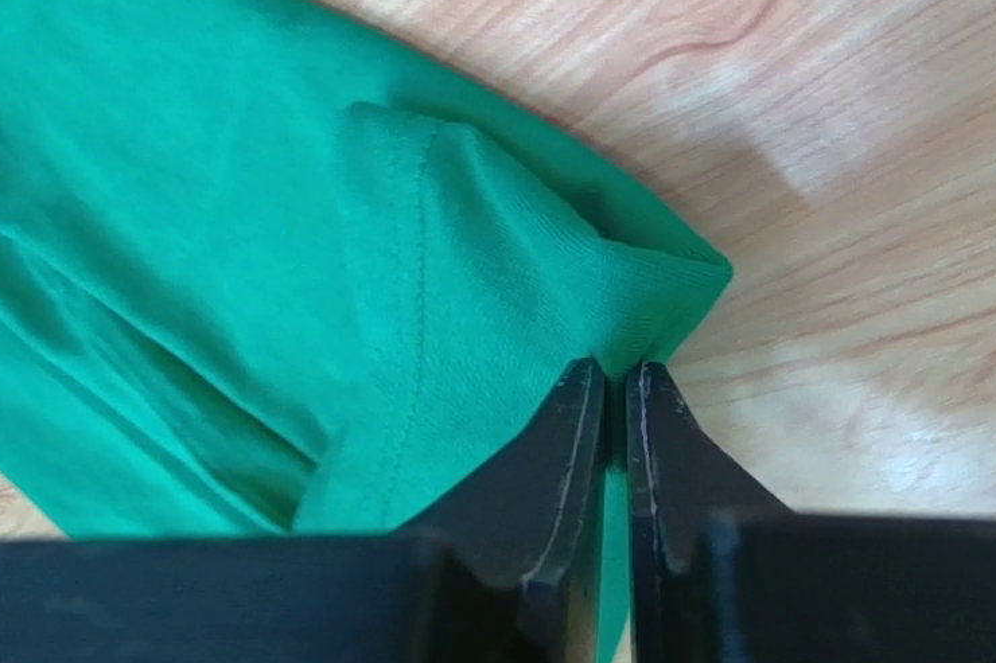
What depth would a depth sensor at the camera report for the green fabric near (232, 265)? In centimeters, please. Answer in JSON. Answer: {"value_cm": 22.0}
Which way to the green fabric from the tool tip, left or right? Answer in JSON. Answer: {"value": "left"}
